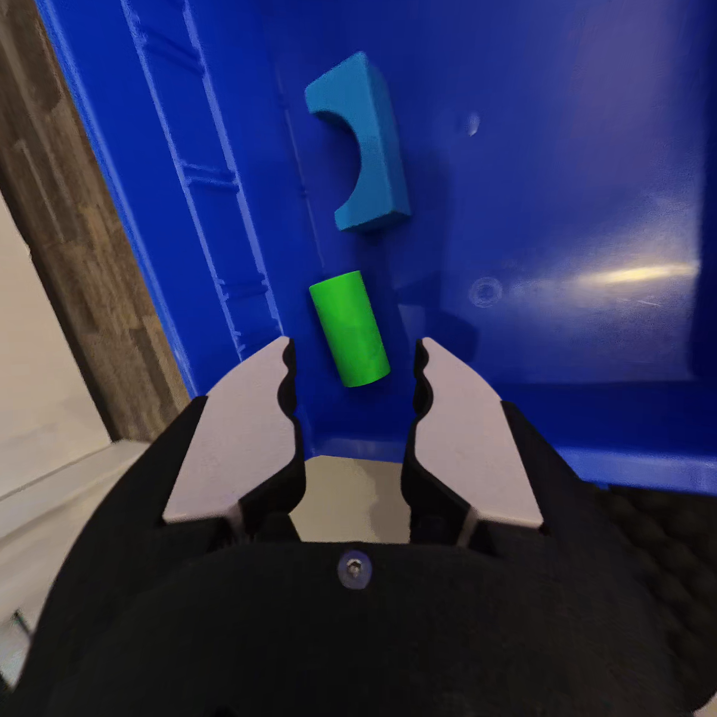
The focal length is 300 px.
The spot at x=681, y=216 sits 12cm from the camera.
Looking at the spot at x=165, y=323 and the spot at x=55, y=404, the camera sits closer to the spot at x=165, y=323.
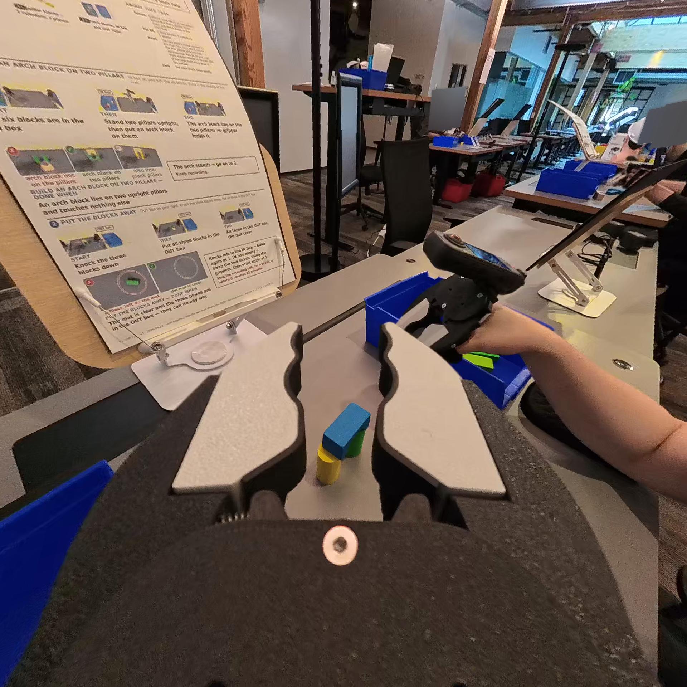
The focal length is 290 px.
The spot at x=473, y=308 sits 32cm from the camera.
Looking at the spot at x=57, y=270 and the spot at x=158, y=390, the camera sits closer to the spot at x=57, y=270.
